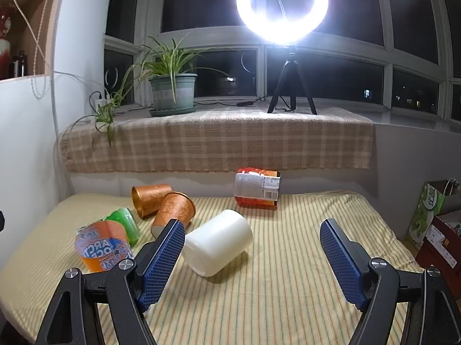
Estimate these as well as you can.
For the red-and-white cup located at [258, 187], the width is 92 millimetres.
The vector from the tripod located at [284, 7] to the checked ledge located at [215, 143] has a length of 420 millimetres.
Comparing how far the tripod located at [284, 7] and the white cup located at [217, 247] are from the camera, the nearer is the white cup.
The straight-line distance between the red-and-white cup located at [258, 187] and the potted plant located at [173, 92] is 293 millimetres.
